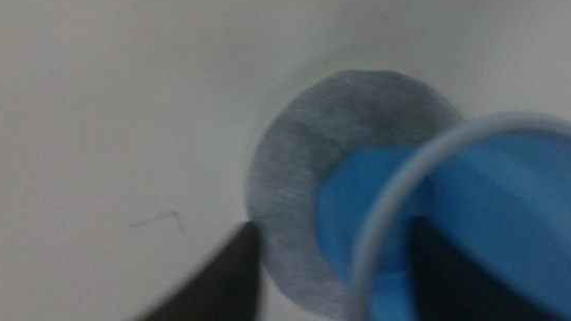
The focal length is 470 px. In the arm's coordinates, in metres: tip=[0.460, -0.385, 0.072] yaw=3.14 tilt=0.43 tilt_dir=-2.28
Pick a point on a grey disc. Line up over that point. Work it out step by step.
Grey disc: at (365, 109)
Spot straight below the gripper: (300, 211)
Error right in the picture ≈ 0.025 m
Error up in the picture ≈ 0.034 m
Picture right, in the arm's axes = (cos(yaw), sin(yaw)) = (cos(3.14), sin(3.14)) = (-1.000, 0.002)
Picture up, in the arm's axes = (-sin(yaw), cos(yaw)) = (-0.002, -1.000)
Move = error right · picture right + error up · picture up = 0.025 · (-1.000, 0.002) + 0.034 · (-0.002, -1.000) = (-0.025, -0.034) m
New position = tip + move = (0.460, -0.385) + (-0.025, -0.034) = (0.435, -0.419) m
Length of the move = √((-0.025)² + (-0.034)²) = 0.042 m
Lined up before the move (within 0.02 m)? 0.042 ≥ 0.02, so no
